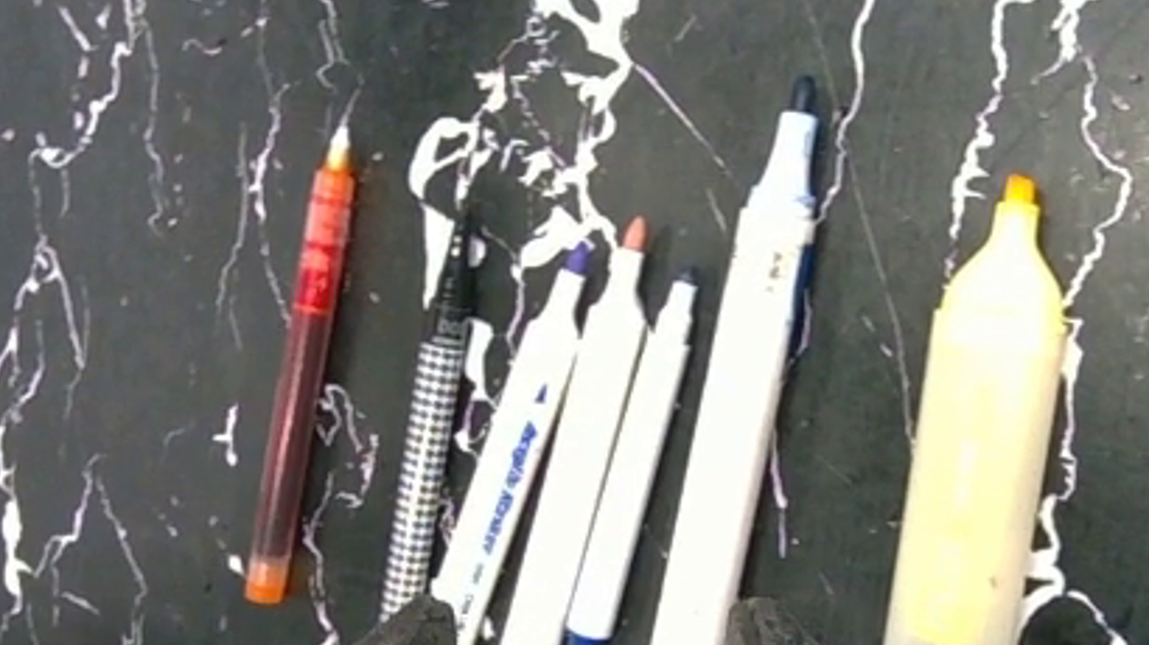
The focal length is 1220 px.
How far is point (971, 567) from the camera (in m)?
0.218
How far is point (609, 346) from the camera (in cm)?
25.8
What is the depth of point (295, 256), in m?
0.308
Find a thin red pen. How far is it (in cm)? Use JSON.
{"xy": [329, 194], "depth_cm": 29.2}
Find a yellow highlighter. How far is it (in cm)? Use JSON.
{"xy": [999, 340], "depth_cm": 21.3}
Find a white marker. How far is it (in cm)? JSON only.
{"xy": [774, 222], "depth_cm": 23.4}
